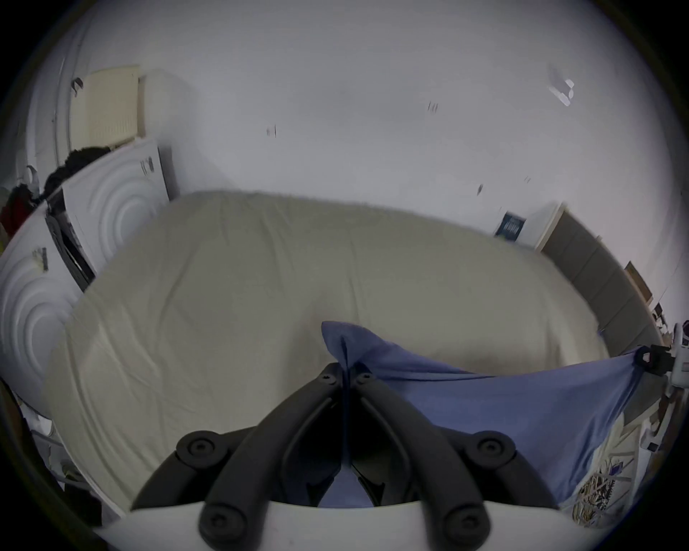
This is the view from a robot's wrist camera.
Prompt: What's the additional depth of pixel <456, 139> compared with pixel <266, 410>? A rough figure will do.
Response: 0.40 m

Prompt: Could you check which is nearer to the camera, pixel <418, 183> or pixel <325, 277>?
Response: pixel <325, 277>

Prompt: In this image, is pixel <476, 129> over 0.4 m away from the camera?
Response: yes

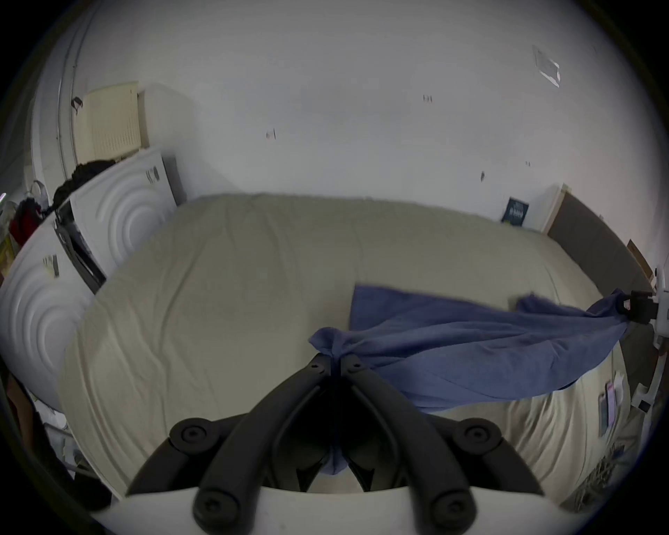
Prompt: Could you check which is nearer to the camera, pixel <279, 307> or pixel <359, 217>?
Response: pixel <279, 307>

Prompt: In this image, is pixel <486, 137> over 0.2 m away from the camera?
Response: yes

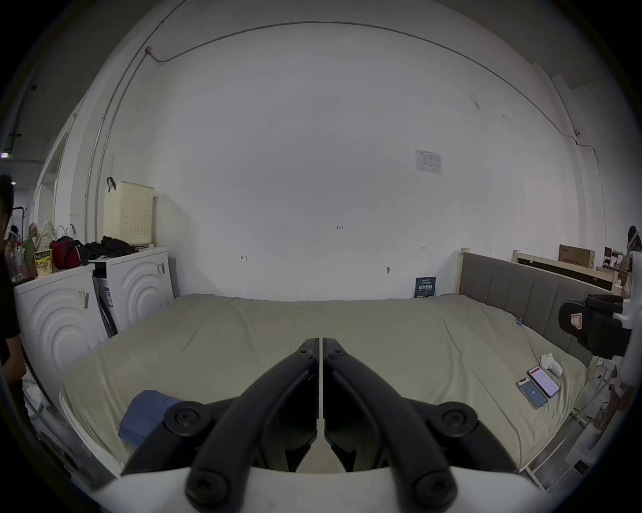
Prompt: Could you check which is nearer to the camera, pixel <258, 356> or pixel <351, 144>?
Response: pixel <258, 356>

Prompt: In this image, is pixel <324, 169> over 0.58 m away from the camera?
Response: yes

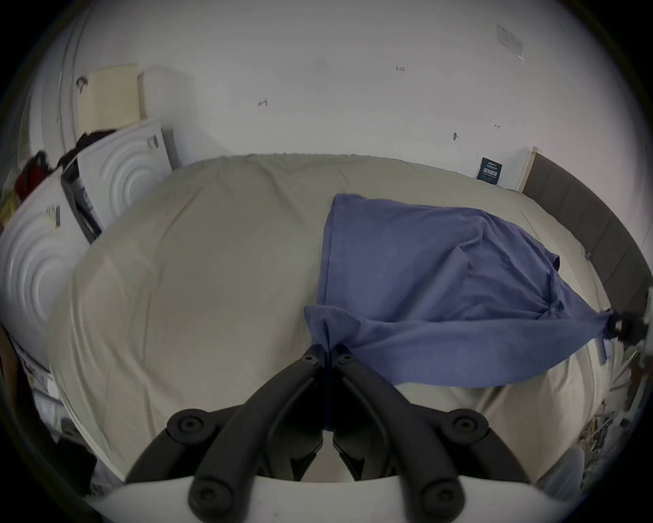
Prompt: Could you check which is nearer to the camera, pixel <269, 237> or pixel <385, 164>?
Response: pixel <269, 237>

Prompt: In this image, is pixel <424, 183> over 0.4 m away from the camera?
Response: yes

